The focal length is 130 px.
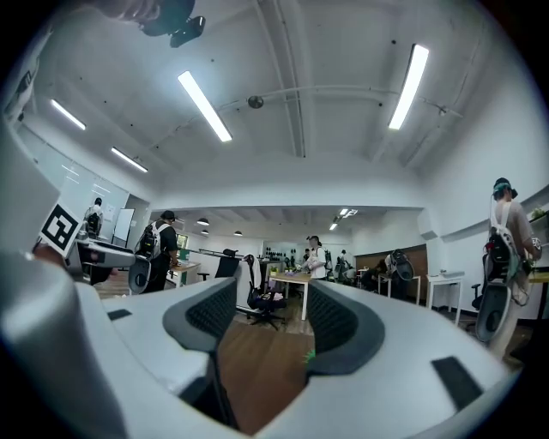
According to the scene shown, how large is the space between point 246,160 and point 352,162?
2.608 m

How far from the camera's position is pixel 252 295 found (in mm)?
1723

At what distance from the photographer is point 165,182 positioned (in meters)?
4.203

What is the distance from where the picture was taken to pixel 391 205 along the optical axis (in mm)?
2018

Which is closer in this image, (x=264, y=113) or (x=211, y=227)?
(x=264, y=113)

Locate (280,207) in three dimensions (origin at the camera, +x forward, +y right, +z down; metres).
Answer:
(2.697, 0.184, -0.191)

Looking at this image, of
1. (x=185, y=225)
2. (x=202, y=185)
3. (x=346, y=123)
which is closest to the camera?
(x=346, y=123)

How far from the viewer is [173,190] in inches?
151.51

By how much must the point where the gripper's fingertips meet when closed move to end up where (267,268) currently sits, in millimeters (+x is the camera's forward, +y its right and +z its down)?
(2260, -87, 954)

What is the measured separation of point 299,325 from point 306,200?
2.284 meters

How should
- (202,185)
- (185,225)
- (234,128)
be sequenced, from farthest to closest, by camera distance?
1. (185,225)
2. (202,185)
3. (234,128)

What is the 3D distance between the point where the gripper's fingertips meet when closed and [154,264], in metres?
1.996

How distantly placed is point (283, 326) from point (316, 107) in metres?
3.707

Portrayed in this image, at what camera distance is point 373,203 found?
2.140 meters

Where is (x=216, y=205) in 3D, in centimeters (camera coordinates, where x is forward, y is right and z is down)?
(307.9, -138.5, -26.9)

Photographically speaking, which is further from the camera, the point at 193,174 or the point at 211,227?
the point at 211,227

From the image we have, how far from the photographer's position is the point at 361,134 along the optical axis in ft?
6.724

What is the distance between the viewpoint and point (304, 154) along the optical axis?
2.770m

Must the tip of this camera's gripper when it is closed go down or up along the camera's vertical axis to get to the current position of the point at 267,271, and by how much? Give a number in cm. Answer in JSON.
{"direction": "down", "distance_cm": 100.7}

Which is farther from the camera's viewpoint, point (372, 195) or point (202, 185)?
point (202, 185)

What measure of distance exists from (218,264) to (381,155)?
4229 millimetres

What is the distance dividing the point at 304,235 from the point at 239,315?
158.28 inches

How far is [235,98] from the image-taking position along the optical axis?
181.7 cm

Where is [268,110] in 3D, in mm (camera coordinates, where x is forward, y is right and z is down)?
(2016, -75, -1975)

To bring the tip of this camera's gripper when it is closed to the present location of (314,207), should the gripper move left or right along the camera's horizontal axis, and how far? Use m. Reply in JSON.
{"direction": "right", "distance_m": 0.856}

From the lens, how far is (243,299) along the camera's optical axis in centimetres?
213.4

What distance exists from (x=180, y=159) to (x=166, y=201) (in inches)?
59.47
